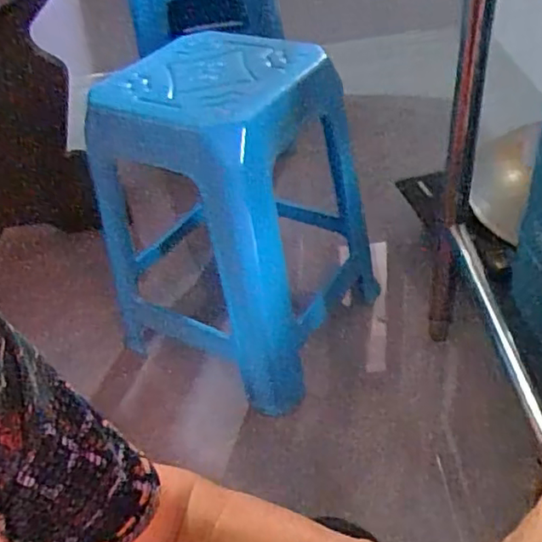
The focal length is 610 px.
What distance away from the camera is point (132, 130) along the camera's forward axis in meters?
0.835

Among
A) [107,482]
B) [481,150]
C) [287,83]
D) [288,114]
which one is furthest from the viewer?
[481,150]

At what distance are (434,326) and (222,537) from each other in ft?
2.496

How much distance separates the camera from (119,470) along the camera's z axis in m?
0.329

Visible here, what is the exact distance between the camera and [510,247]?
1023 mm

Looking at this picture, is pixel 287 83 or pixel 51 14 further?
pixel 51 14

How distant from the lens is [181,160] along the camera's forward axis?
33.28 inches

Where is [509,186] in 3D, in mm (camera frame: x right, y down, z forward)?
(419, -148, 1061)

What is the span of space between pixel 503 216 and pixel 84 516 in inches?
36.42

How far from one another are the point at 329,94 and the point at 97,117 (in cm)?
32.0

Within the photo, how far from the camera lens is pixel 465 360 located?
38.70 inches

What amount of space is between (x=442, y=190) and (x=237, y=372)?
21.75 inches

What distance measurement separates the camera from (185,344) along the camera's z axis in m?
1.036

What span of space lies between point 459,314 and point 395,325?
0.367 ft

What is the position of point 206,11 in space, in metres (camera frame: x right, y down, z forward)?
(-0.169, -0.679, 1.598)

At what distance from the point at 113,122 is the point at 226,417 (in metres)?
0.507

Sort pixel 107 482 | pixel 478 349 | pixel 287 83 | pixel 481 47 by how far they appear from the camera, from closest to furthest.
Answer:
pixel 107 482, pixel 287 83, pixel 478 349, pixel 481 47

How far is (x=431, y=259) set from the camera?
116.1 centimetres

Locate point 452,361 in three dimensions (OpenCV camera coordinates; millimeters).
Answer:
(299, 149, 996)

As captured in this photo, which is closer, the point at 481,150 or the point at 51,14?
the point at 481,150

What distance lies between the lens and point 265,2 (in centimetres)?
151.7

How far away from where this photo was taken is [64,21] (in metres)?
1.325

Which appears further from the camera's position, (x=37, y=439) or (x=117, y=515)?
(x=117, y=515)
